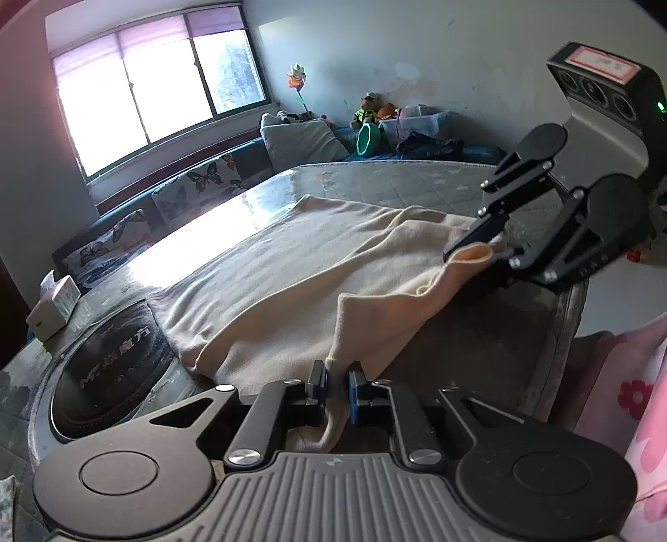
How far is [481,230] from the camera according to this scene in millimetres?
208

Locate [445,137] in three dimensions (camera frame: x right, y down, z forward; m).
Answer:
(0.725, -1.016, 1.768)

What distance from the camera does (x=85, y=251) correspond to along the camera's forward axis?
54.68 inches

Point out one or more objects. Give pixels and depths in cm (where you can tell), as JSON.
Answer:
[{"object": "grey table", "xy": [480, 334], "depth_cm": 18.4}, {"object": "cream garment", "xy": [292, 284]}]

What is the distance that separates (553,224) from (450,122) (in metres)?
2.10

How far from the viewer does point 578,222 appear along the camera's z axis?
13.9 cm

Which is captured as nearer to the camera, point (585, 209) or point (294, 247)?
point (585, 209)

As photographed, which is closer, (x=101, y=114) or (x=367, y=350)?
(x=367, y=350)

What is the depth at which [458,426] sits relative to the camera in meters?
0.07

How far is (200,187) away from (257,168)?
50.3 cm

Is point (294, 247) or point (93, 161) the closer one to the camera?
point (294, 247)

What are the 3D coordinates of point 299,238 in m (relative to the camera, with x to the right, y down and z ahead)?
(-0.045, -0.063, 0.368)

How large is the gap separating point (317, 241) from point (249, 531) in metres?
0.32

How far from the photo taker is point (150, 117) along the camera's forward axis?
216.2 cm

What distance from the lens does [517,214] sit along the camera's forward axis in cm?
30.3

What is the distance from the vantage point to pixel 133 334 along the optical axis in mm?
308

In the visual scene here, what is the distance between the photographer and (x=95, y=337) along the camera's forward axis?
1.080 ft

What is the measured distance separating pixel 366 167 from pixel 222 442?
0.62m
